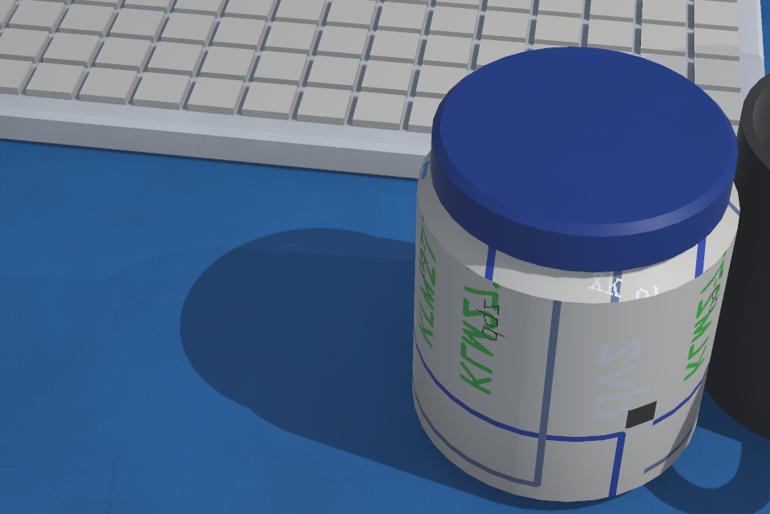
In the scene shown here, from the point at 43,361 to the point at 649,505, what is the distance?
181 mm

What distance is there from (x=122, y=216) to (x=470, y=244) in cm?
17.2

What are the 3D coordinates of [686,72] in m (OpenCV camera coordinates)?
(0.106, -0.065, 0.541)

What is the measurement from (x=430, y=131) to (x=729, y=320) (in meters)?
0.135

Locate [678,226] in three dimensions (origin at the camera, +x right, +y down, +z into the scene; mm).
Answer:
(68, -7, 355)

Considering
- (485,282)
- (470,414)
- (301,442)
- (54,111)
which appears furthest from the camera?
(54,111)

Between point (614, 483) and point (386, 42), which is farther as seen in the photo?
point (386, 42)

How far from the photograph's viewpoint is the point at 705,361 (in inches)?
15.82

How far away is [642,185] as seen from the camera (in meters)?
0.361

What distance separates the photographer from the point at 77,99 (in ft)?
1.733

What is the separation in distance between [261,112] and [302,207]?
0.123 feet

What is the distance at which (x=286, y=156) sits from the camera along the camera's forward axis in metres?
0.518

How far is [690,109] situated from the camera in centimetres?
38.3

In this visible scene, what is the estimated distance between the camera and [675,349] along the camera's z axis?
38.1cm

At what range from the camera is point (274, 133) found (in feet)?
1.688

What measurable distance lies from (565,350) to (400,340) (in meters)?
0.099

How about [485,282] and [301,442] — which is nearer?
[485,282]

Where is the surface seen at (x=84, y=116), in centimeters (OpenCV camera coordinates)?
(-10.2, -4.8, 52.1)

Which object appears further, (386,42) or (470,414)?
(386,42)

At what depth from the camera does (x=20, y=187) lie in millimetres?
515

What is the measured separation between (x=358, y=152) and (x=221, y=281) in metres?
0.068

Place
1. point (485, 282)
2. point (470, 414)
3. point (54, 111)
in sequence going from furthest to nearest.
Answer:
1. point (54, 111)
2. point (470, 414)
3. point (485, 282)

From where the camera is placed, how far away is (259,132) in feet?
1.690
